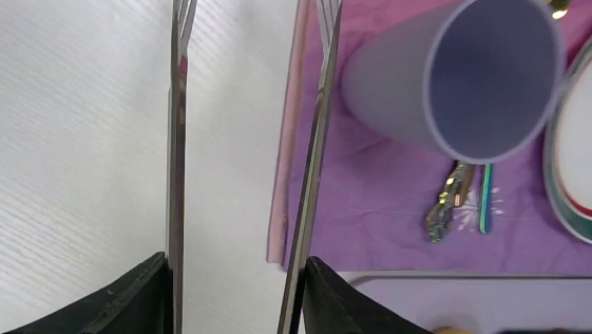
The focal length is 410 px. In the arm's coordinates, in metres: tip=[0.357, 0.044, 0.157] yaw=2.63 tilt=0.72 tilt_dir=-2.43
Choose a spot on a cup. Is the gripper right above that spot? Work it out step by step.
Cup: at (460, 80)
Going straight down, the gripper lands at: (185, 197)
Offset right in the image ≈ 0.157 m
Offset up in the image ≈ 0.074 m
Image right, in the arm's axes = (cos(yaw), sin(yaw)) = (cos(2.63), sin(2.63)) = (-0.872, 0.490)
Image up, in the arm's axes = (-sin(yaw), cos(yaw)) = (-0.490, -0.872)
Move = offset right × image right + offset up × image up = 0.157 × (-0.872, 0.490) + 0.074 × (-0.490, -0.872) = (-0.173, 0.012) m
Goal = tip + move = (0.357, 0.044) + (-0.173, 0.012) = (0.184, 0.056) m
Distance to move = √((-0.173)² + 0.012²) = 0.173 m
Lined up (within 0.02 m)? 0.173 ≥ 0.02, so no
